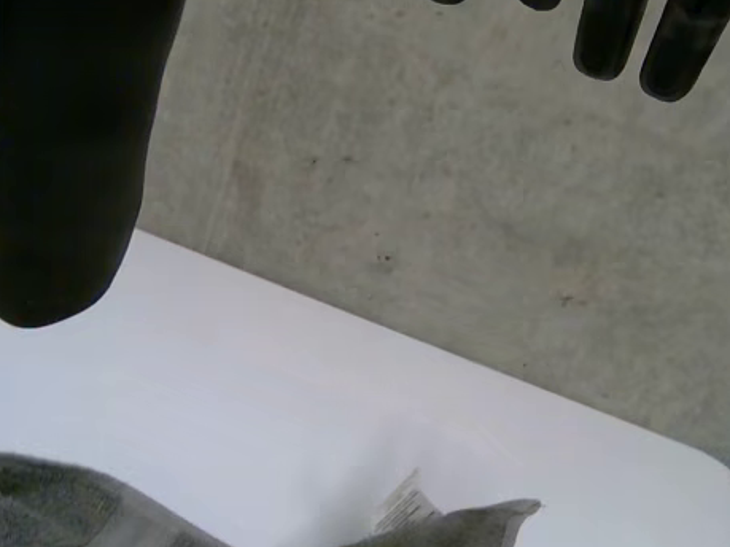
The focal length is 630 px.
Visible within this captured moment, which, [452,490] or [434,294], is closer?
[452,490]

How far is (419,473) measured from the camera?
52.0 cm

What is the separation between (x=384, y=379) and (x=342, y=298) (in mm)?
137

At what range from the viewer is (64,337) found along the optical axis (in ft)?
1.838

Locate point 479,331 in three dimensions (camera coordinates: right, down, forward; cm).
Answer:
(13.0, 6.5, 70.5)

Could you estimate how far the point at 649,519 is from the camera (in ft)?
1.749

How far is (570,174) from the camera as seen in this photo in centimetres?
63.0

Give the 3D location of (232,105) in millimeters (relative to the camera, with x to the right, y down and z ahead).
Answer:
(-146, -187, 700)

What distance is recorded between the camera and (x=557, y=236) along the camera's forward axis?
2.139 feet

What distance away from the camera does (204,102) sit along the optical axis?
2.323ft

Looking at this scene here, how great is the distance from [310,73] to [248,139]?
0.104 m

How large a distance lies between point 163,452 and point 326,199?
12.96 inches

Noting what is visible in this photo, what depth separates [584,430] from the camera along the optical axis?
2.109 ft

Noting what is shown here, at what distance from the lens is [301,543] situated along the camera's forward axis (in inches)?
17.23

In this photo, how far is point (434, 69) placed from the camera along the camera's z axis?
63.4 centimetres

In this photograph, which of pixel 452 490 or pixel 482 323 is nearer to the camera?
pixel 452 490

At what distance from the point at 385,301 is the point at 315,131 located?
207 mm

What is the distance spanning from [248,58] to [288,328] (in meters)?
0.296

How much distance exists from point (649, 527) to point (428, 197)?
1.230 ft

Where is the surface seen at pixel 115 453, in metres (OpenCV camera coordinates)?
(-0.175, 0.127, 0.464)
